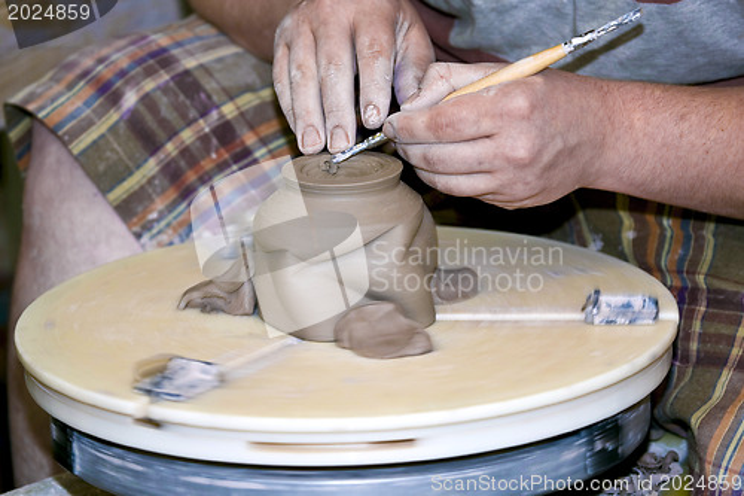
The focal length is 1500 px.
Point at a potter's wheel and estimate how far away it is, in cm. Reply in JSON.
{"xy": [338, 389], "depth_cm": 72.1}
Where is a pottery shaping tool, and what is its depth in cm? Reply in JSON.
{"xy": [502, 76], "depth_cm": 79.6}
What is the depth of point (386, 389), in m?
0.719
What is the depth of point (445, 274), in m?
0.856
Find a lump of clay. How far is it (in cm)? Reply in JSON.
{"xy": [381, 332], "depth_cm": 77.0}
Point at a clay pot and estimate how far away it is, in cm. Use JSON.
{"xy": [341, 245], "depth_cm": 77.9}
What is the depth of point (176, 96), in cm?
107.3
